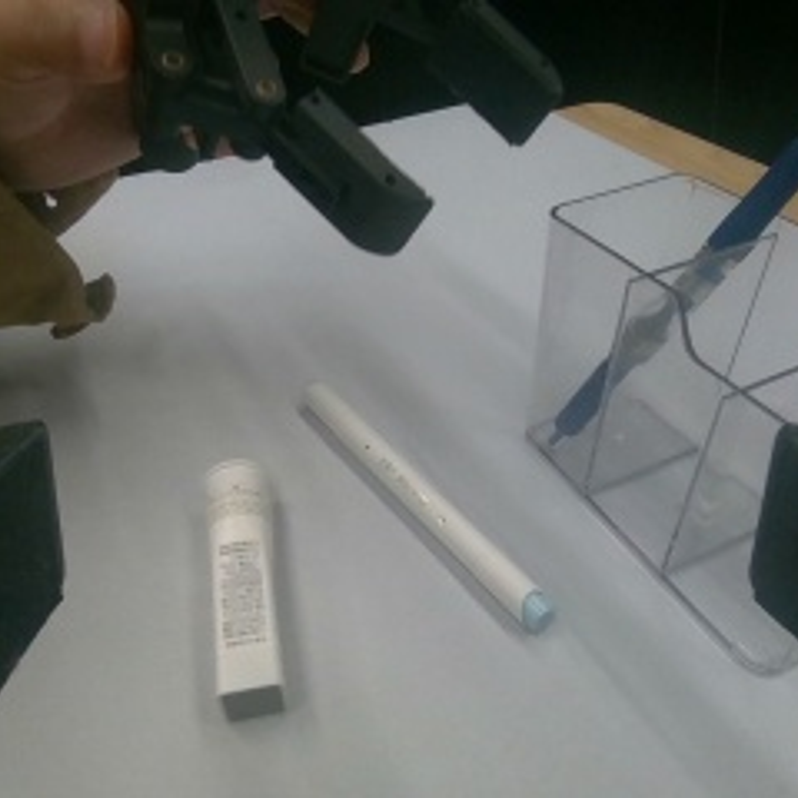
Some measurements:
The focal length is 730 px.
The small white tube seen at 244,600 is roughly 2 centimetres across.
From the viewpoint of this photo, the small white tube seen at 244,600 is 23 centimetres away.
